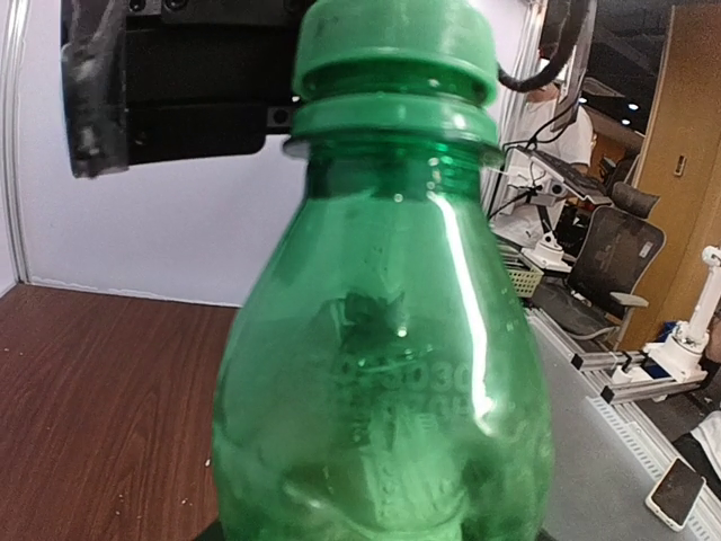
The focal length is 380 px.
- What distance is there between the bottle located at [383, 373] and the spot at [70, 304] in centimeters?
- 77.4 cm
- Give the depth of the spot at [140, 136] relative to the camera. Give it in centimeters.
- 10.4 cm
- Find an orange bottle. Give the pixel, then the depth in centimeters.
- This photo doesn't show any orange bottle.
